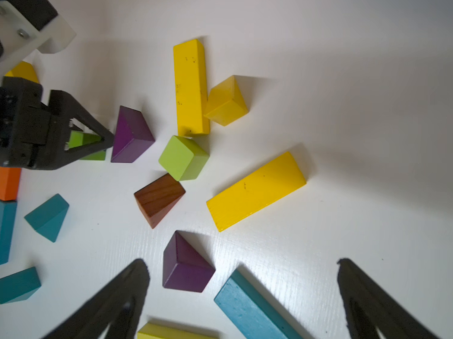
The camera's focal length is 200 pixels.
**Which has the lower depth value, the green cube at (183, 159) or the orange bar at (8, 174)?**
green cube

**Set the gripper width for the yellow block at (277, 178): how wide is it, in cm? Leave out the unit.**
2.9

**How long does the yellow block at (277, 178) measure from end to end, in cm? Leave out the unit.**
8.9

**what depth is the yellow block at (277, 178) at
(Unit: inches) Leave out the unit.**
6.8

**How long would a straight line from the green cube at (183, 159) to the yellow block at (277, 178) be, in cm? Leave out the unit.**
8.6

